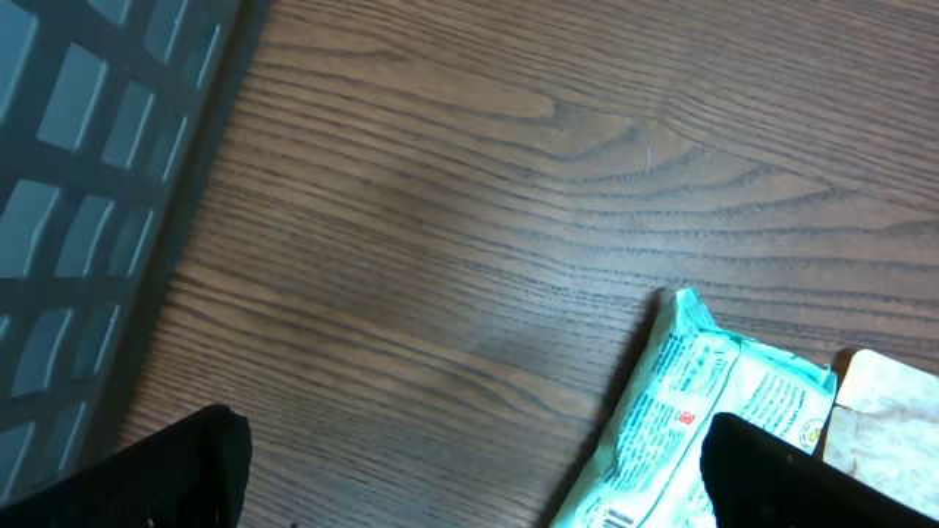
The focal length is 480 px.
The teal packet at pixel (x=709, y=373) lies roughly 0.13 m from the fingertips.
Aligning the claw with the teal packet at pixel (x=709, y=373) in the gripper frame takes 0.09 m right and 0.04 m down.
